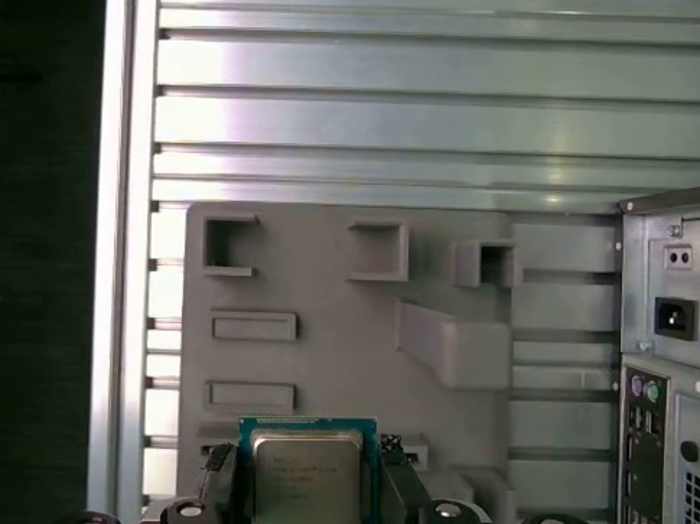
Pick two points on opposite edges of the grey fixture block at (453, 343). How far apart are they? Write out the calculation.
Actual span ≈ 2.8 cm
Edge pixels: (444, 385), (459, 321)
Span in pixels = √((459 - 444)² + (385 - 321)²) = 66 px
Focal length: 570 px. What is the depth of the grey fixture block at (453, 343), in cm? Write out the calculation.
Depth = focal length · actual span / span in pixels = 570 · 2.8 / 66 = 24.2 cm
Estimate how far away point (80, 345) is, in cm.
122.8
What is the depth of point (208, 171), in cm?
39.1
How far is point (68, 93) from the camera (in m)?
1.245
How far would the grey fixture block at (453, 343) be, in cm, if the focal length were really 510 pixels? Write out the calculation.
Depth = focal length · actual span / span in pixels = 510 · 2.8 / 66 = 21.6 cm
